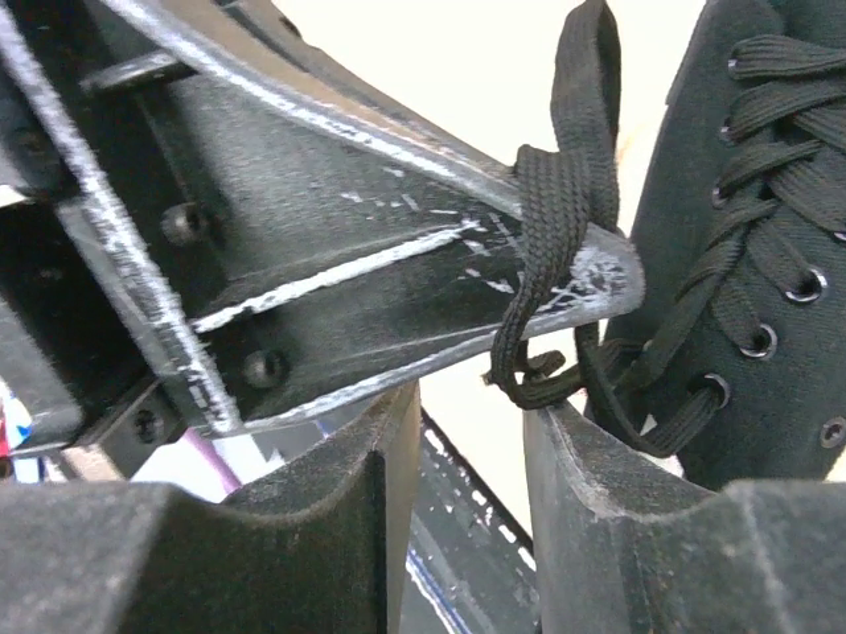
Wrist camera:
| the shoe @ <837, 172> left/right from fingers | right 8.1 cm |
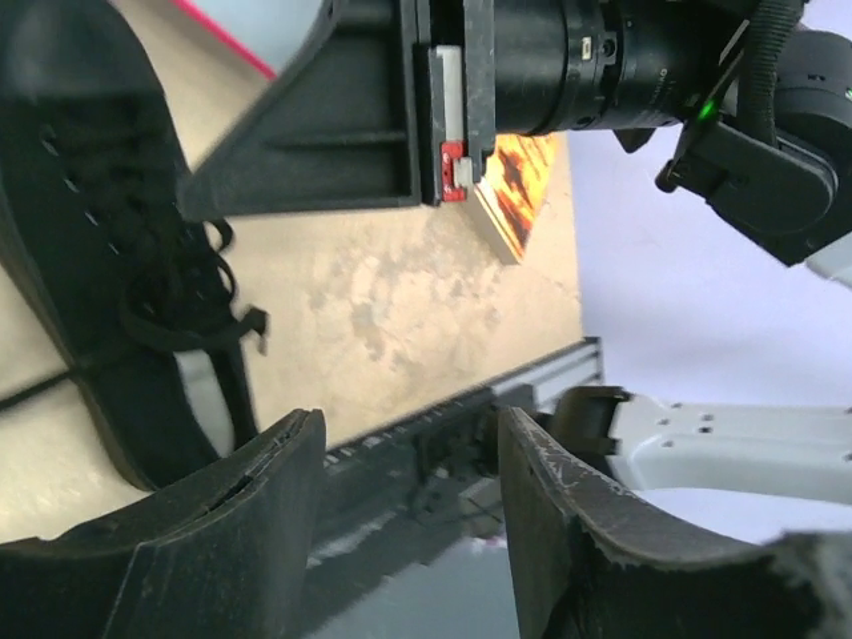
| the shoe @ <72, 167> left/right from fingers | left 14.8 cm |
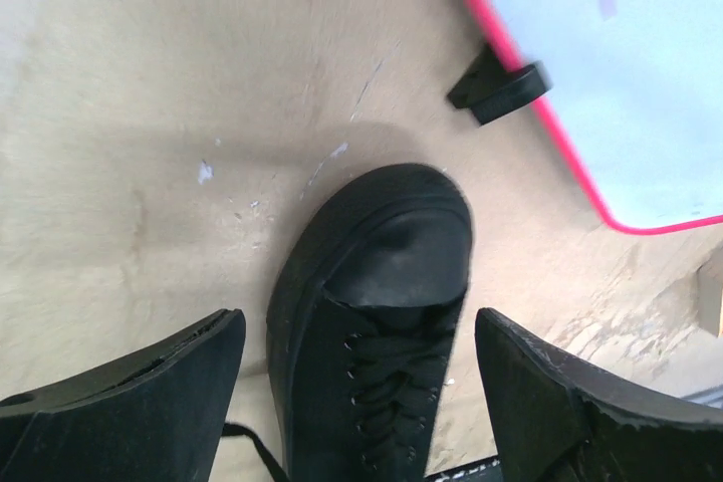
| the shoe @ <370, 290> left/right from fingers | right 0.3 cm |
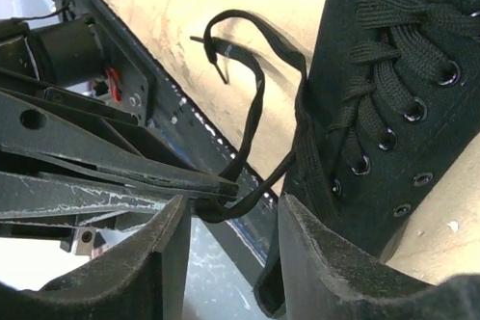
| the shoe @ <466, 0> left/right from fingers | right 6.7 cm |
